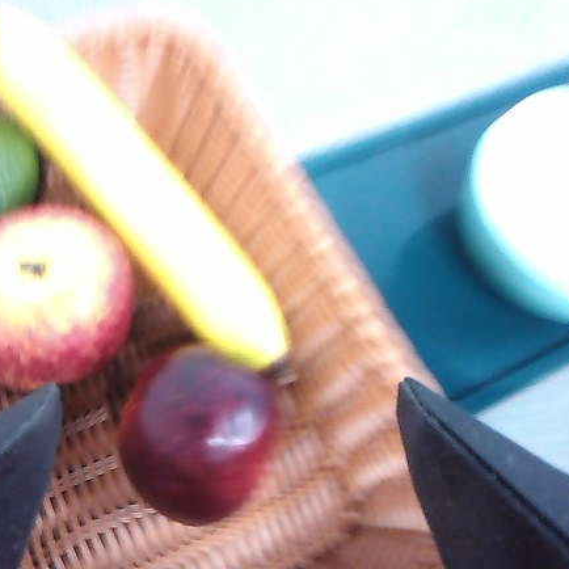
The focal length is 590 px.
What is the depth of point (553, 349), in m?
0.307
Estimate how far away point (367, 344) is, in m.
0.237
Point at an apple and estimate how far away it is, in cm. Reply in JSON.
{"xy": [42, 287], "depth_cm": 21.7}
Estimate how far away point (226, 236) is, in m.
0.297
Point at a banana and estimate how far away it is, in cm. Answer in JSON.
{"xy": [45, 84], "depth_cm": 25.2}
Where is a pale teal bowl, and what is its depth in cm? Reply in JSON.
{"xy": [552, 192], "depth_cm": 35.2}
